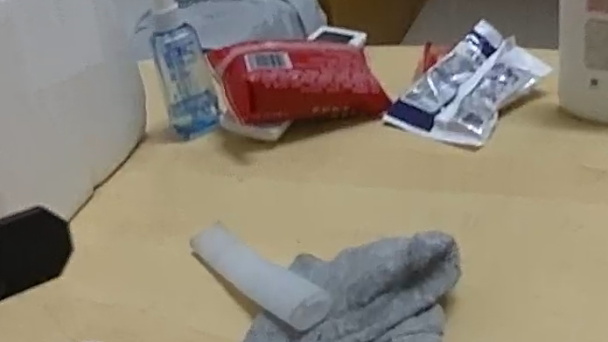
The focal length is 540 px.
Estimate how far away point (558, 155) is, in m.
0.320
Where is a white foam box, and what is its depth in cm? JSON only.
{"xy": [17, 86], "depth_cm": 29.0}
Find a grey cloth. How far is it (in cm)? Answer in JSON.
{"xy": [387, 288], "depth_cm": 22.2}
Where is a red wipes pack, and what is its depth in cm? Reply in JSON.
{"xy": [275, 82], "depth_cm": 35.3}
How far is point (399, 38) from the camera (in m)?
2.449
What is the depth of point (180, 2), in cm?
172.8
